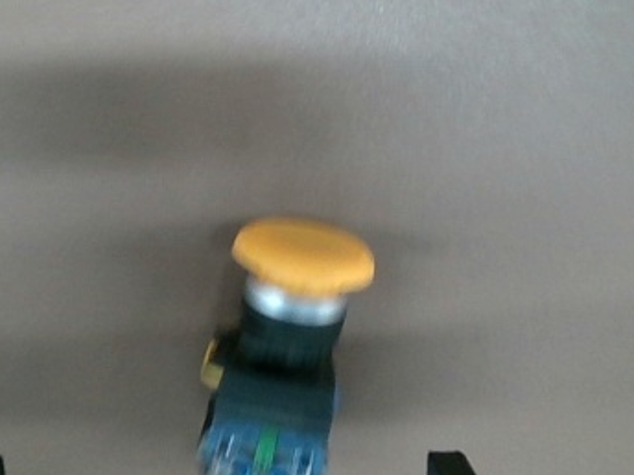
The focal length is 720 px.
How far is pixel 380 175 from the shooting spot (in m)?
0.215

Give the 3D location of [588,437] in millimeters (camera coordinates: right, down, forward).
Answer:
(88, 65, 240)

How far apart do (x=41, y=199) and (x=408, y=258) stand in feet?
0.371

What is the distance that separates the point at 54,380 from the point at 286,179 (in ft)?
0.325

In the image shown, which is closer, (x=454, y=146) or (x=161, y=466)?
(x=454, y=146)

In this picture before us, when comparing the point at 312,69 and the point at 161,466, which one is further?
the point at 161,466

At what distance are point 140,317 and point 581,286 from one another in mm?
137

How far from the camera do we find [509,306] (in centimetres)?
22.7

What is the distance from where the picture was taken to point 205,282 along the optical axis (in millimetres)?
220

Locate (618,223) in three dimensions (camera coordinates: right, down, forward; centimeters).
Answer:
(9.1, -0.4, 22.2)

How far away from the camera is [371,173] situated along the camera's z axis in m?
0.214

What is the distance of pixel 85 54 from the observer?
0.201 meters

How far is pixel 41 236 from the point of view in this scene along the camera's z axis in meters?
0.213

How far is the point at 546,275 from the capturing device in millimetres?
225

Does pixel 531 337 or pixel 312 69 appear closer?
pixel 312 69

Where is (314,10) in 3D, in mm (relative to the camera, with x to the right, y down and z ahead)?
(-1, -65, 202)

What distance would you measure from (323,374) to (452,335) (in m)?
0.045

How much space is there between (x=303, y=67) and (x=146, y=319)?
0.092 meters

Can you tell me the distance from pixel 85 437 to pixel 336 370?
0.085 m

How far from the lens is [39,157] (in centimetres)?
20.7

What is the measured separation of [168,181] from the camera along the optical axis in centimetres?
21.1
